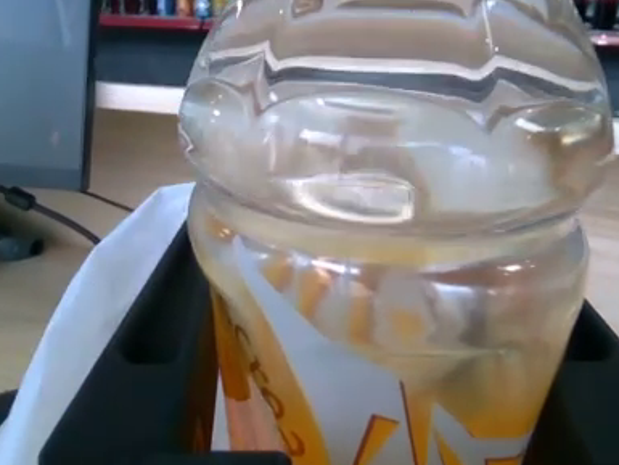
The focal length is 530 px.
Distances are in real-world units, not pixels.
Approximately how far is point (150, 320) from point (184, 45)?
1890 millimetres

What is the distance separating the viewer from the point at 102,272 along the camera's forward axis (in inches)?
8.10

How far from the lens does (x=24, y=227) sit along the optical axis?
549 mm

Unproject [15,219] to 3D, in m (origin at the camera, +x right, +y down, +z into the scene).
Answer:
(-0.311, -0.014, 0.554)

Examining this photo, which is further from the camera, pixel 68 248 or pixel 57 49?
pixel 68 248

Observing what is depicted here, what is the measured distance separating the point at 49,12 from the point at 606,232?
451 mm

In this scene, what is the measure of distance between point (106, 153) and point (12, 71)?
11.4cm

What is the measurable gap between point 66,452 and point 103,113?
442 mm

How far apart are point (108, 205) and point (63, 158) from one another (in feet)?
0.41

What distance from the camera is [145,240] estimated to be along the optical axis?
227mm

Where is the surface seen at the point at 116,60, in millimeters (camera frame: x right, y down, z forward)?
(-698, -624, 1894)

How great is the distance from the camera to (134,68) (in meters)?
1.90

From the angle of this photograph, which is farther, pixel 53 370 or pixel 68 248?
pixel 68 248

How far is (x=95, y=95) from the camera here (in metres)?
0.39

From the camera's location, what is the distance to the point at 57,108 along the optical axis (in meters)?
0.38

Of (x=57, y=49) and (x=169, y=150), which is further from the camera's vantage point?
(x=169, y=150)

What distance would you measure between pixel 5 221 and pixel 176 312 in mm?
550

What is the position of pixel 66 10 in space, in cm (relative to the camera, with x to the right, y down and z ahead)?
(-17.6, -16.1, 37.7)

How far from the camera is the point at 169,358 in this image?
8.3 centimetres

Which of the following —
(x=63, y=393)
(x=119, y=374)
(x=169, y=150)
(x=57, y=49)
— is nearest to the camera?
(x=119, y=374)

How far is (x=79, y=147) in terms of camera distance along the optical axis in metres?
0.38

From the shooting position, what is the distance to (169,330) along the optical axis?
87 millimetres

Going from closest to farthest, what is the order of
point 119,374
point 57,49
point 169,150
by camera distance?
point 119,374 < point 57,49 < point 169,150
